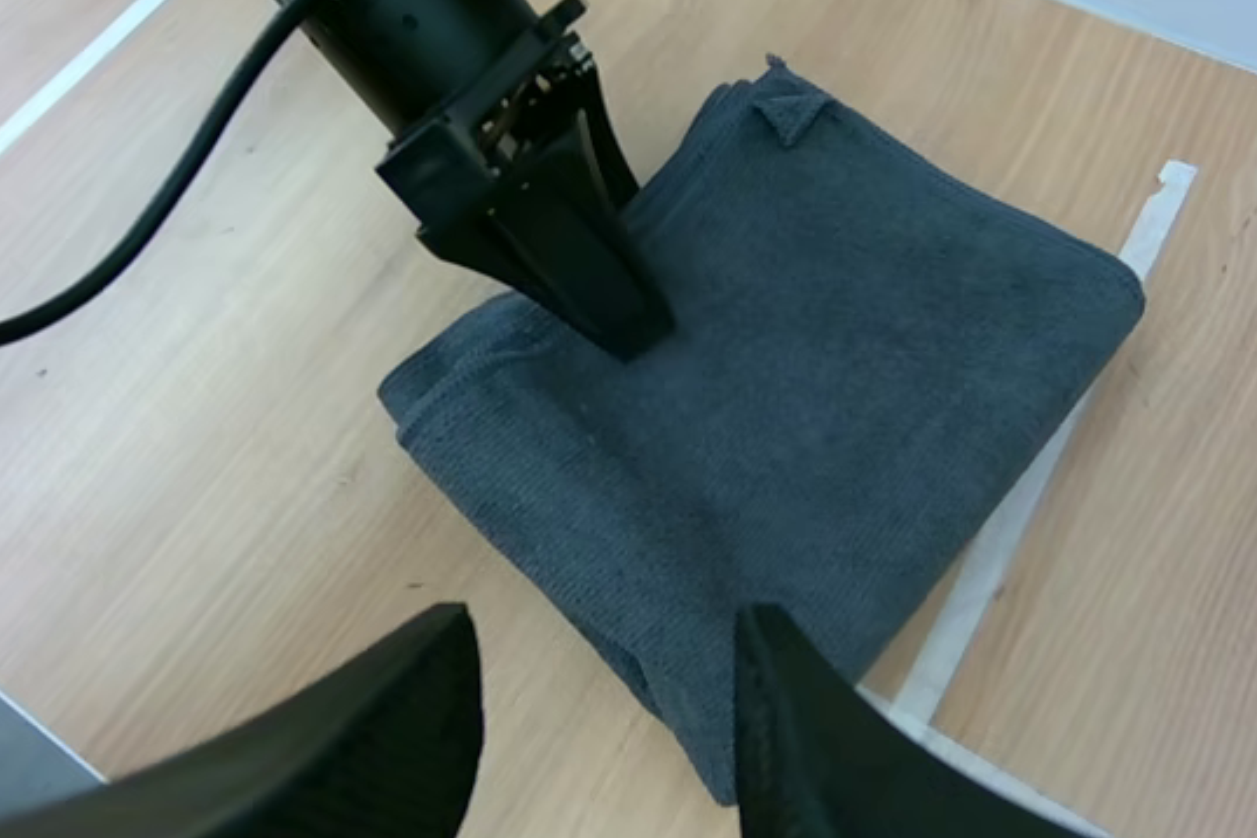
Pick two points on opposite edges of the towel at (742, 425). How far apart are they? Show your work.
Real size ≈ 20.5 cm
Edges: (550, 597), (994, 202)
Size in the image = √((994 − 550)² + (597 − 202)²) = 594 px
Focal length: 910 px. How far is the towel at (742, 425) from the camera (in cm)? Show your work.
Depth = focal length × real size ÷ size in the image = 910 × 20.5 ÷ 594 = 31.4 cm
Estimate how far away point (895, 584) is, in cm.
27.6
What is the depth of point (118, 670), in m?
0.30
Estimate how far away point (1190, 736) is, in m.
0.27
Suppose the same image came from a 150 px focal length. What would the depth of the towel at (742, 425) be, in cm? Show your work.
Depth = focal length × real size ÷ size in the image = 150 × 20.5 ÷ 594 = 5.2 cm
